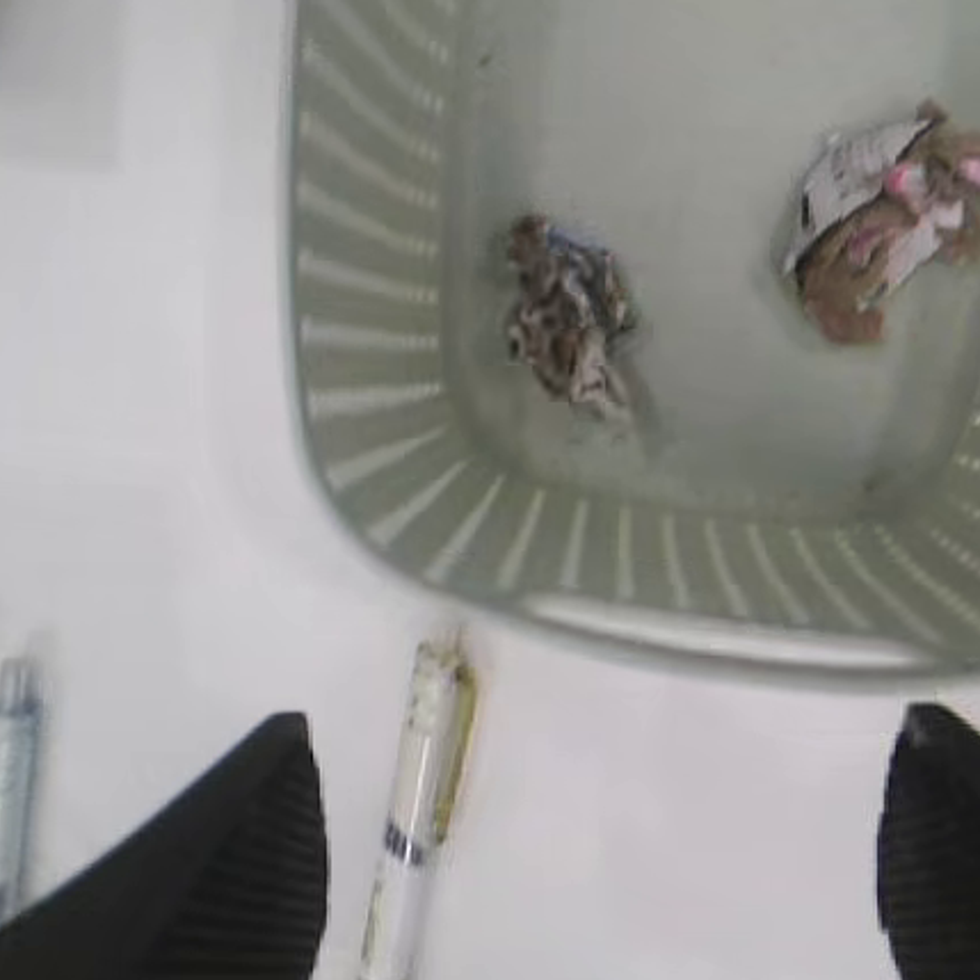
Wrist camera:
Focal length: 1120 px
Give me the side offset to the yellow pen near (403,860), measured from the fingertips.
Options: 1.7 inches to the left | 1.7 inches to the right
Answer: 1.7 inches to the left
After a 9 inches push forward along its pointing axis, is the end effector still shy of the yellow pen near (403,860)?
Options: Yes | No
Answer: No
Find how much the yellow pen near (403,860) is above or below the end effector axis, per the wrist camera.
Options: 4.3 inches up | 4.3 inches down
Answer: 4.3 inches down
